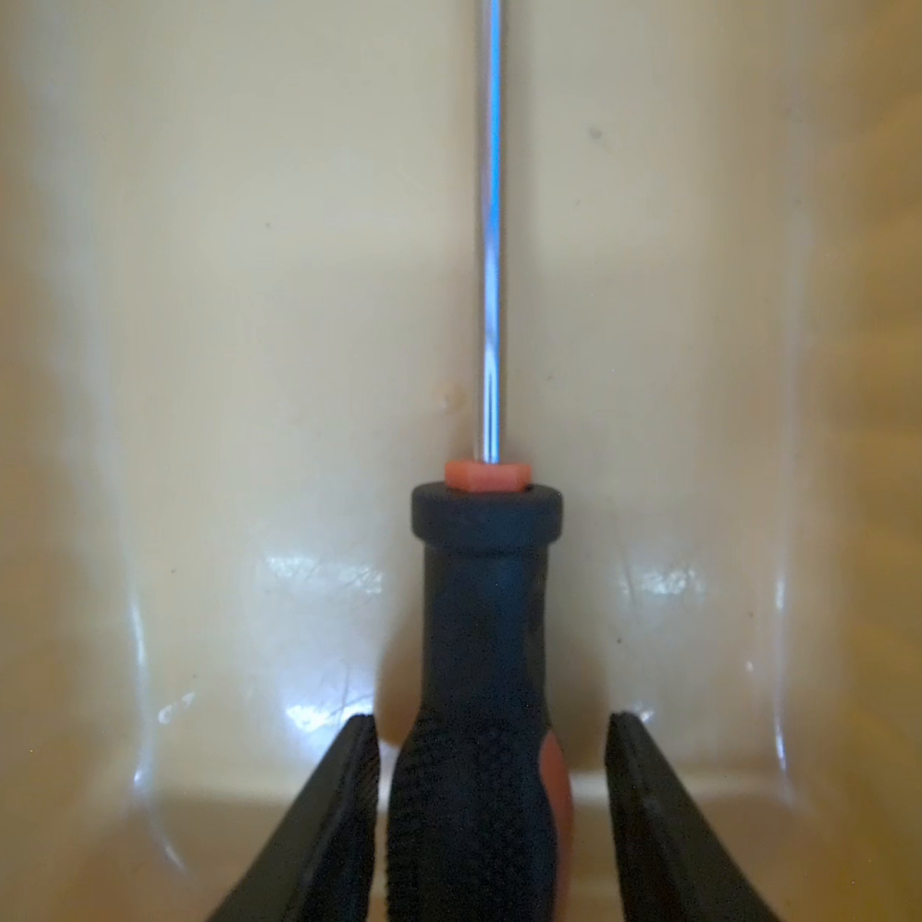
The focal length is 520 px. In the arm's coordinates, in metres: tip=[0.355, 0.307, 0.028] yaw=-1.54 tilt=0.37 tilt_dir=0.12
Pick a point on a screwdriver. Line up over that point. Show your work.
Screwdriver: at (485, 608)
Where the gripper would land: (502, 743)
Error right in the image ~ -0.002 m
Error up in the image ~ 0.030 m
Image right, in the arm's axes = (cos(yaw), sin(yaw)) = (cos(-1.54), sin(-1.54)) = (0.031, -1.000)
Image up, in the arm's axes = (-sin(yaw), cos(yaw)) = (1.000, 0.031)
Move = error right * image right + error up * image up = -0.002 * (0.031, -1.000) + 0.030 * (1.000, 0.031) = (0.030, 0.003) m
Goal = tip + move = (0.355, 0.307) + (0.030, 0.003) = (0.385, 0.310) m
Length of the move = sqrt(0.030**2 + 0.003**2) = 0.030 m
Lined up before moving (within 0.02 m)? 0.030 >= 0.02, so no
